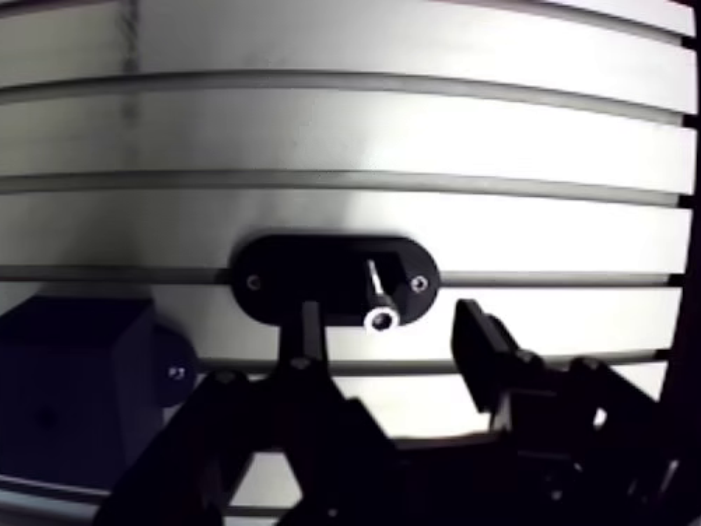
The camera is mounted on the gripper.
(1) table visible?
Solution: yes
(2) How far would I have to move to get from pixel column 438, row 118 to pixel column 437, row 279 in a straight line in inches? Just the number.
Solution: 3.2
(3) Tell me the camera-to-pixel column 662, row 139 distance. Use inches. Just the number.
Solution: 10.9
